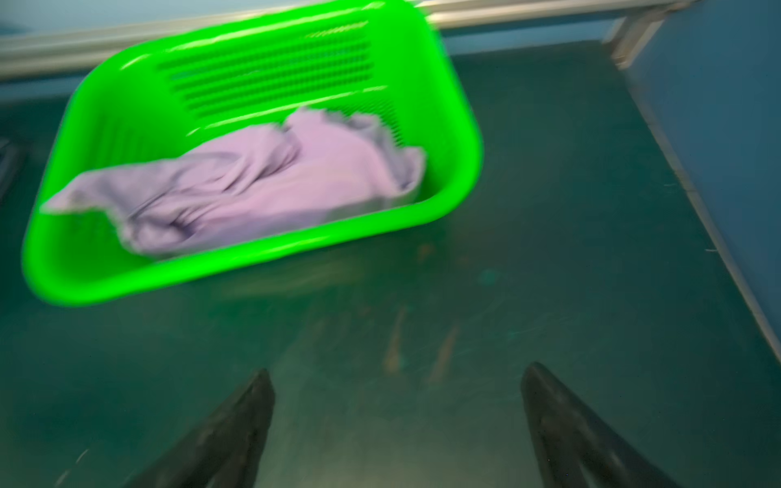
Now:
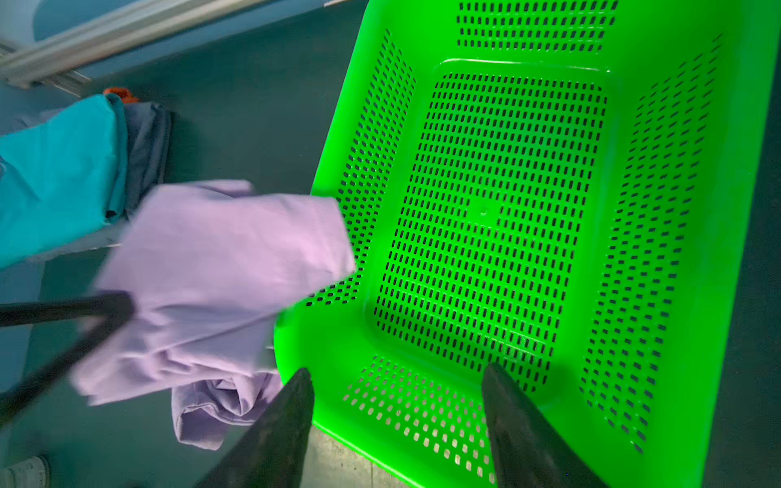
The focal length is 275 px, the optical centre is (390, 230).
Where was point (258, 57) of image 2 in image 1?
hidden
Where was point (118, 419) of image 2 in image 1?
out of view
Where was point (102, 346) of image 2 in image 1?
moved
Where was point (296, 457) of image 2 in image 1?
on the gripper
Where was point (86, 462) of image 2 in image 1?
out of view
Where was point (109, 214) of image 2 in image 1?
out of view
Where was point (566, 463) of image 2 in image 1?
on the gripper
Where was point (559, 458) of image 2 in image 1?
on the gripper
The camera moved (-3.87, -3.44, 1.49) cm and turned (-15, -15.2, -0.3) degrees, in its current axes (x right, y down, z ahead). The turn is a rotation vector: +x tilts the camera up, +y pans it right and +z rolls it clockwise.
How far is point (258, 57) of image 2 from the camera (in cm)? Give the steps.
In image 1: hidden, so can't triangulate
Depth by eye: about 40.6 cm
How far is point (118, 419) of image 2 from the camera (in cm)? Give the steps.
In image 1: out of view, so can't triangulate
Depth by eye: about 38.6 cm
